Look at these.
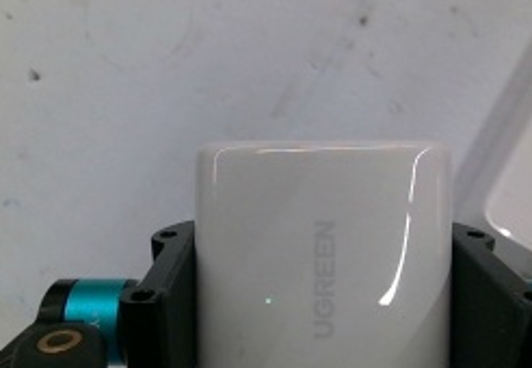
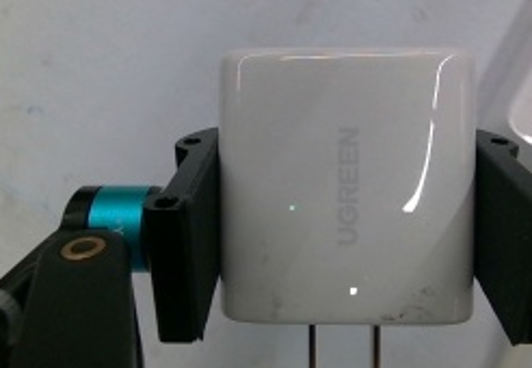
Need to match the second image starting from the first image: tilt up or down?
down
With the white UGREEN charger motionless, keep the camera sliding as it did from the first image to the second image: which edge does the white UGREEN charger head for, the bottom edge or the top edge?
the top edge
